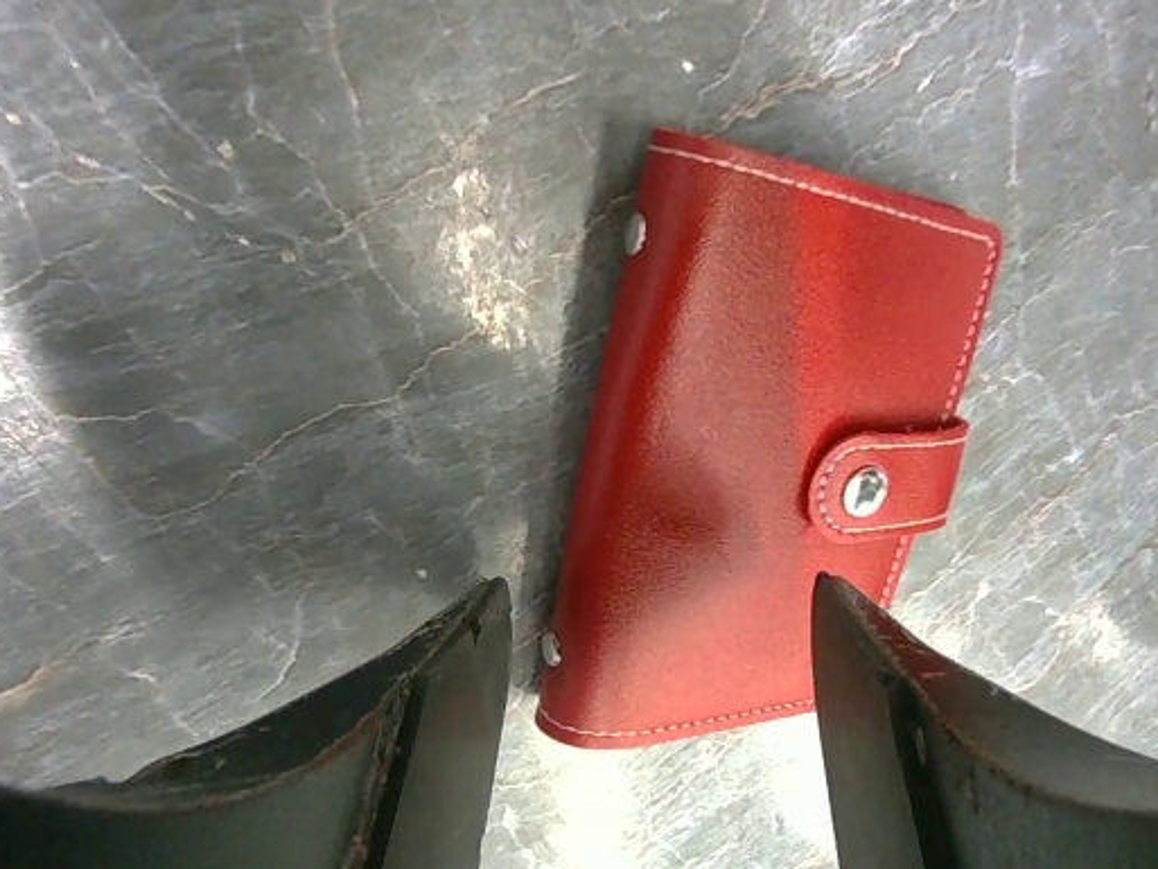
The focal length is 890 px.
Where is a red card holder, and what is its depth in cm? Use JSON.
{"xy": [775, 443], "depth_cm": 15.4}
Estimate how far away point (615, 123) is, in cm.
13.6
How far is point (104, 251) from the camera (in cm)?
11.0
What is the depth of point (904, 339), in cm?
16.0
